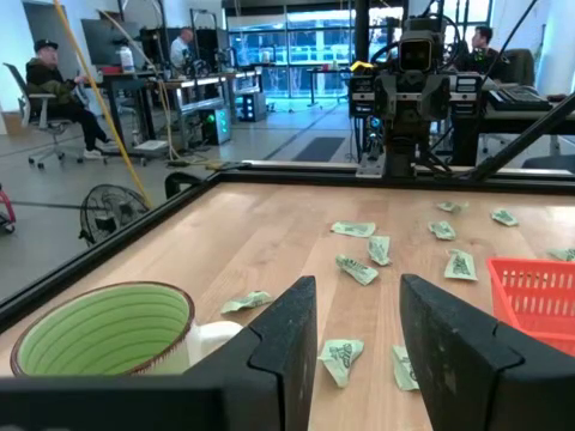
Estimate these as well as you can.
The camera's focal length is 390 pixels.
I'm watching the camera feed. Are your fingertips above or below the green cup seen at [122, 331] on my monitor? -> above
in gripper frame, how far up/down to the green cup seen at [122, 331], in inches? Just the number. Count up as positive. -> -4
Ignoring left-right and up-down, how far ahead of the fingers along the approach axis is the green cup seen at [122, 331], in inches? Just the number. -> 4
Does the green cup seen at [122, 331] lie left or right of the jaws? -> left
